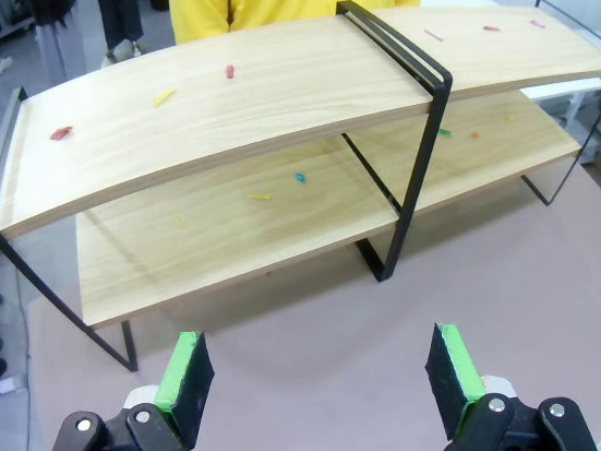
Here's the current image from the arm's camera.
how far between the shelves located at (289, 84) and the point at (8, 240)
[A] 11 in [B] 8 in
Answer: A
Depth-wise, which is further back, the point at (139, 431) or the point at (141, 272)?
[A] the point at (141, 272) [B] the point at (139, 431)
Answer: A
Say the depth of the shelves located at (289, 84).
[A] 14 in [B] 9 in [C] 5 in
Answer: A
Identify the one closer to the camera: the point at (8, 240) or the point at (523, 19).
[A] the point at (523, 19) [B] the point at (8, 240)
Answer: B
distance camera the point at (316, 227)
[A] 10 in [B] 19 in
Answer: B
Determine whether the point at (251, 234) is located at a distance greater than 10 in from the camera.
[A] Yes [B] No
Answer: A
